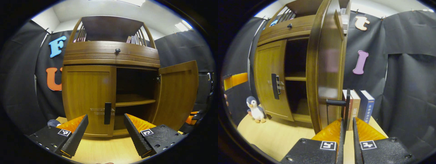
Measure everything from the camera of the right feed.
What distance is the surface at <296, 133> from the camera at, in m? 0.459 meters
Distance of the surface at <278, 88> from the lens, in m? 0.396 meters
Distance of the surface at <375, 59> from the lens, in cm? 92.7 centimeters
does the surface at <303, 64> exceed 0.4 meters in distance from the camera yes
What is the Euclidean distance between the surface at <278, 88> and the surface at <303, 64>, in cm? 34.6 centimeters
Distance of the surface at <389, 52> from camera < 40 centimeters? no
